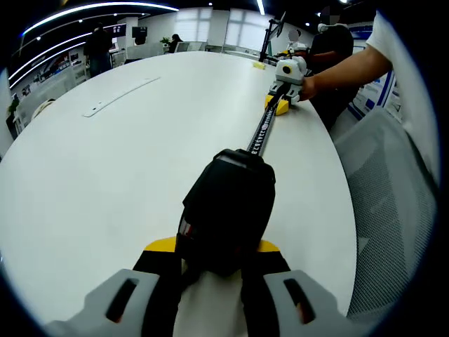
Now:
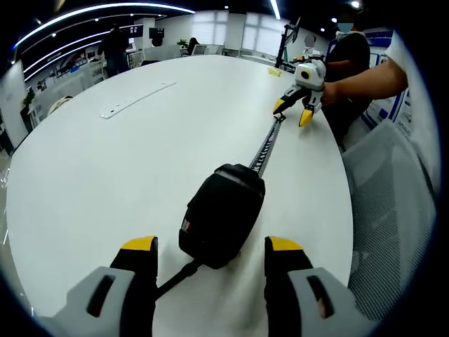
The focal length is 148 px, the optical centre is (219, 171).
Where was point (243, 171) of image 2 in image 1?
[246, 156]
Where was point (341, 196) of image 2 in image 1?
[337, 183]
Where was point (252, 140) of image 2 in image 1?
[242, 130]
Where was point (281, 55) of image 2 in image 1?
[265, 49]
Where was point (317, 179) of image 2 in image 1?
[312, 167]
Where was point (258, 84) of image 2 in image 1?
[243, 77]
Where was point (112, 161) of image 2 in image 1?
[95, 159]
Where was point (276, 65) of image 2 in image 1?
[260, 59]
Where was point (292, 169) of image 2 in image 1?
[286, 158]
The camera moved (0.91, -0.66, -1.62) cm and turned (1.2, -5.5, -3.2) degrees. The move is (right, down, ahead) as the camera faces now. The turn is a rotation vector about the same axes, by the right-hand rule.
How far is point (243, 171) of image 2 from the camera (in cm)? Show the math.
Match in image 1: (246, 156)
Lens distortion: small
Without the rotation = (246, 156) rotated by (-1.2, 5.5, 3.2) degrees = (262, 161)
Parallax in x = 262 − 243 = 19 px
Pixels from centre = 262 − 219 = 43 px
Depth = (focal length × move right − pixels from centre × move ahead) ÷ parallax = (148 × 0.91 − 43 × (-1.62)) ÷ 19 = (134.68 − (-69.66)) ÷ 19 = 204.34 ÷ 19 = 10.8 cm
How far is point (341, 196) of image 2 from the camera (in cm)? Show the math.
Match in image 1: (337, 183)
Lens distortion: too large to triangulate
Estimated depth ≈ 20.5 cm
